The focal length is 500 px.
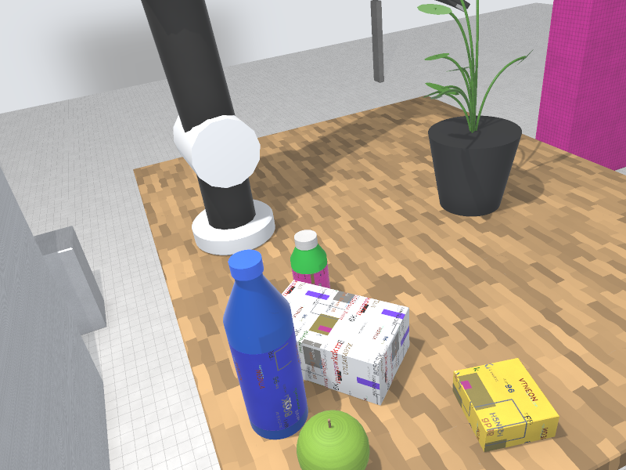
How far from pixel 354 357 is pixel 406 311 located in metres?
0.093

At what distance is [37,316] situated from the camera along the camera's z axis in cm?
102.6

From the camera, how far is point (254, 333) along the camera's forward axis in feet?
1.487

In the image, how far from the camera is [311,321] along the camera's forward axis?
0.587 metres

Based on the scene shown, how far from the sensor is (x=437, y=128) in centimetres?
86.1

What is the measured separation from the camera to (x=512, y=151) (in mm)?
797

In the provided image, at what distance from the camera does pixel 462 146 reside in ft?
2.578

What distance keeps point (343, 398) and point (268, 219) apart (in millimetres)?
379

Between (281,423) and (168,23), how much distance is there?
0.524 m

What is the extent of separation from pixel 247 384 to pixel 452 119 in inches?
24.19

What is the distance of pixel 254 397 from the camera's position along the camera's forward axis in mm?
500

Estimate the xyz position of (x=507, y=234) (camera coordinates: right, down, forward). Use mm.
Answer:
(312, -1, 805)

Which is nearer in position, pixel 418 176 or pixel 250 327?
pixel 250 327

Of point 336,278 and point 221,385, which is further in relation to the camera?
point 336,278

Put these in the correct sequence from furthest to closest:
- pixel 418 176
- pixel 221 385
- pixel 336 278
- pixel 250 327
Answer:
pixel 418 176
pixel 336 278
pixel 221 385
pixel 250 327

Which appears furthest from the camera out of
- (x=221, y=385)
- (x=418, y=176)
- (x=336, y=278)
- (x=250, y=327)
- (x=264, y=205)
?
(x=418, y=176)

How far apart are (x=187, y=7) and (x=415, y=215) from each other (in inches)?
19.28

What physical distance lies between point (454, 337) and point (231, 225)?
407mm

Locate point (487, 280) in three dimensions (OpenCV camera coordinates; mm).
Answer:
(247, 65, 714)

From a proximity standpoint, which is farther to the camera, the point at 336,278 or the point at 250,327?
the point at 336,278

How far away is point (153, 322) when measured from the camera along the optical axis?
5.508 feet

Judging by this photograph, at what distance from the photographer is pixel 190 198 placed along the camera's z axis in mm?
1042

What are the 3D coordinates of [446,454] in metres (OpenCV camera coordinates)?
(0.132, 0.216, 0.495)
